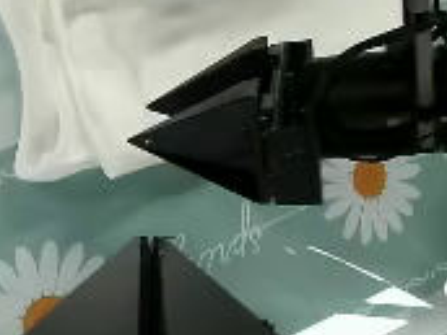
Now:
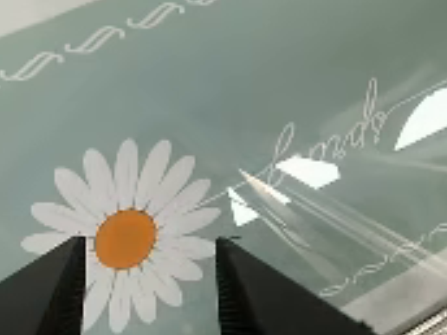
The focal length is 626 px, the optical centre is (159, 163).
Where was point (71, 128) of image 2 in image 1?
[5, 229]
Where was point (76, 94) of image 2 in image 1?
[10, 204]
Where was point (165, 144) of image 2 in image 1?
[79, 244]
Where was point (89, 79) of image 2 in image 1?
[20, 193]
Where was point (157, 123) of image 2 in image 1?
[72, 228]
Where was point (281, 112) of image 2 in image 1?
[172, 224]
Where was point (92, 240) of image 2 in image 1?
[21, 320]
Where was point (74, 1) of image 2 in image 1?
[9, 139]
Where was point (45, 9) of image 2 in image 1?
out of view
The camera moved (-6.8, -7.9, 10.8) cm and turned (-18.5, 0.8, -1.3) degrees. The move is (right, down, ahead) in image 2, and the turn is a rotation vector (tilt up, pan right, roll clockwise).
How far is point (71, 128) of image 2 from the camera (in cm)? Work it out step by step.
Match in image 1: (5, 229)
Lens distortion: small
With the camera's turn undone = (5, 229) rotated by (18.5, -0.8, 1.3) degrees = (-7, 21)
Shift in y = 21 - 128 = -107 px
Pixels from centre = 21 - 163 = -142 px
Depth = (focal length × move down - pixels from centre × move ahead) / shift = (626 × (-7.9) - (-142) × 10.8) / (-107) = (-4945.4 - (-1533.6)) / (-107) = -3411.8 / (-107) = 31.9 cm
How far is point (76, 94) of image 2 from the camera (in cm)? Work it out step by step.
Match in image 1: (10, 204)
Lens distortion: small
With the camera's turn undone = (10, 204) rotated by (18.5, -0.8, 1.3) degrees = (-3, -6)
Shift in y = -6 - 94 = -100 px
Pixels from centre = -6 - 163 = -169 px
Depth = (focal length × move down - pixels from centre × move ahead) / shift = (626 × (-7.9) - (-169) × 10.8) / (-100) = (-4945.4 - (-1825.2)) / (-100) = -3120.2 / (-100) = 31.2 cm
